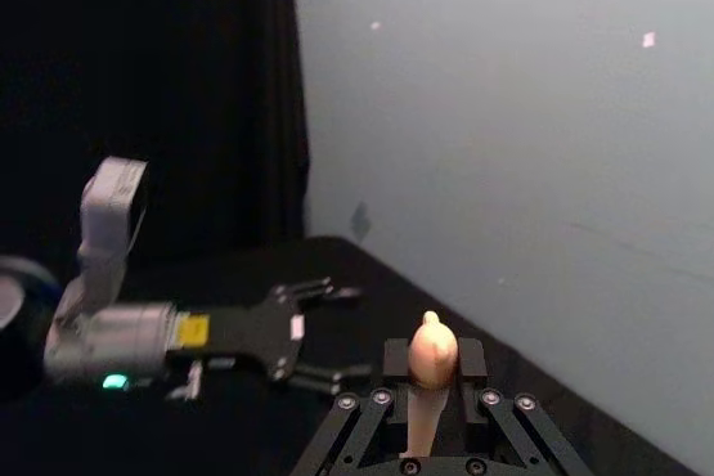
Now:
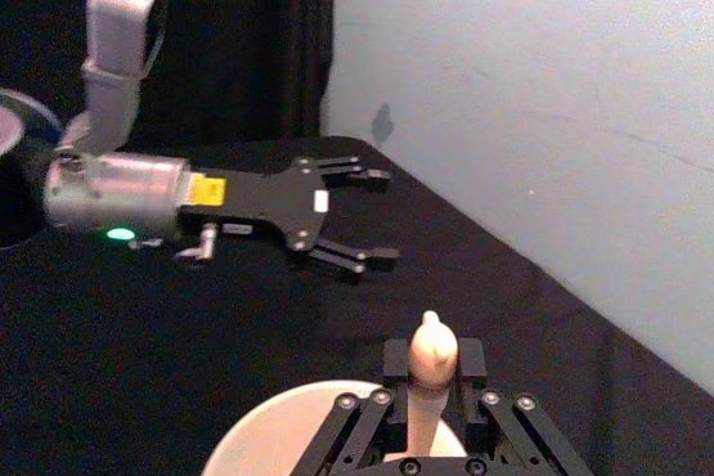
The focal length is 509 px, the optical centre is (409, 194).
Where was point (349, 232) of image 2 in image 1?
[334, 337]
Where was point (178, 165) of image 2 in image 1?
[165, 309]
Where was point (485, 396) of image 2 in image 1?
on the gripper
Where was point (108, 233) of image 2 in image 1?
[103, 382]
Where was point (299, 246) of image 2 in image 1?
[278, 375]
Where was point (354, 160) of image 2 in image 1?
[326, 281]
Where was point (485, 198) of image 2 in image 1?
[461, 288]
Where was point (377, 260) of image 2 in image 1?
[352, 378]
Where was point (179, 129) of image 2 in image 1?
[168, 245]
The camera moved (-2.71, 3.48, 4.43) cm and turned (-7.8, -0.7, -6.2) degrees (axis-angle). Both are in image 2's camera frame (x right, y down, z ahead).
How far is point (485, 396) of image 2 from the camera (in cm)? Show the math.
Same point in image 1: it moves with the camera, so can't triangulate
Depth by eye ≈ 13.6 cm
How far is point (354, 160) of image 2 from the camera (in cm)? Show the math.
Same point in image 1: (326, 281)
Lens distortion: small
Without the rotation = (326, 281) rotated by (7.8, 0.7, 6.2) degrees = (328, 202)
Shift in y = 202 - 160 = 42 px
Pixels from centre = 202 - 194 = 8 px
Depth = (focal length × move down - pixels from centre × move ahead) / shift = (509 × 3.48 - 8 × 4.43) / 42 = (1771.32 - 35.44) / 42 = 1735.88 / 42 = 41.3 cm
